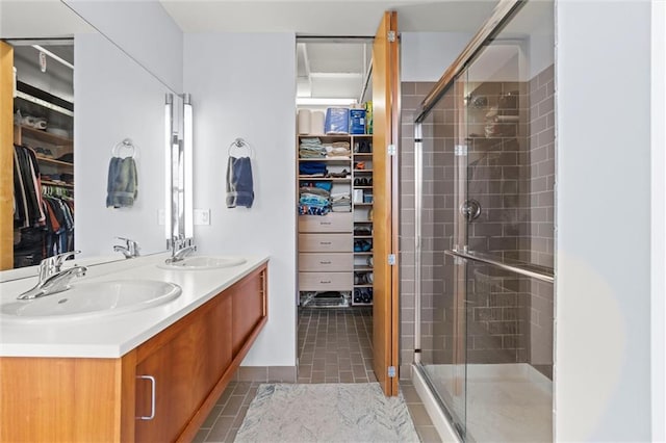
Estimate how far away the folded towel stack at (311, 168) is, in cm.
384.2
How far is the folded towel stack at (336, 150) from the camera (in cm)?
378.1
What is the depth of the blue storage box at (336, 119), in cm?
365.4
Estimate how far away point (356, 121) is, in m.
3.717
